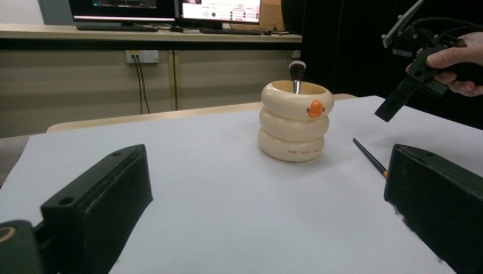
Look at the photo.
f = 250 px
Operator: How far should the jaws open to grab the ringed cream pen holder?
[A] 0.045 metres
[B] 0.097 metres
Robot: B
